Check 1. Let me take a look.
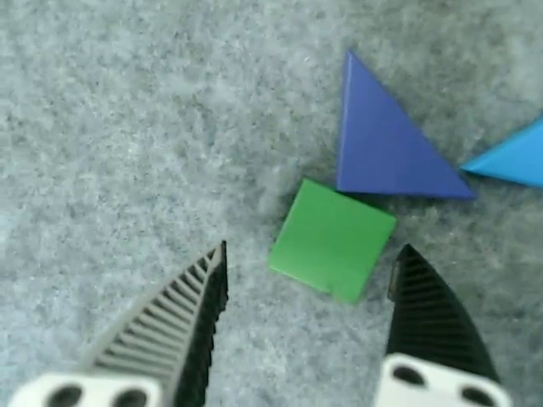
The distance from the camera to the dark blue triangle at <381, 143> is 0.13 meters.
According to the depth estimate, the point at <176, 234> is 0.15 meters from the camera.
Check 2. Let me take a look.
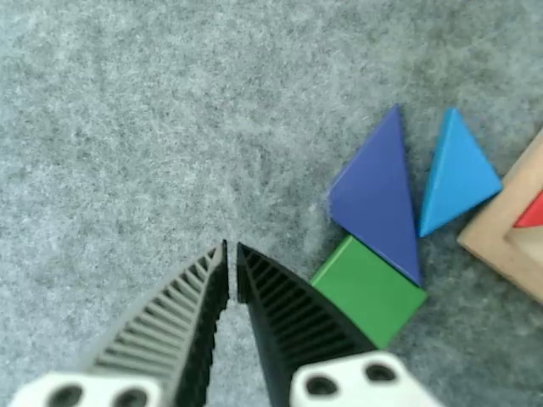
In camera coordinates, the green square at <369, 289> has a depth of 0.14 meters.
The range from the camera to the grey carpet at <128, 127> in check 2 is 0.16 meters.
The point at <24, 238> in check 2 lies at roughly 0.16 meters from the camera.
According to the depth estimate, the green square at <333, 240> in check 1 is 0.14 meters from the camera.
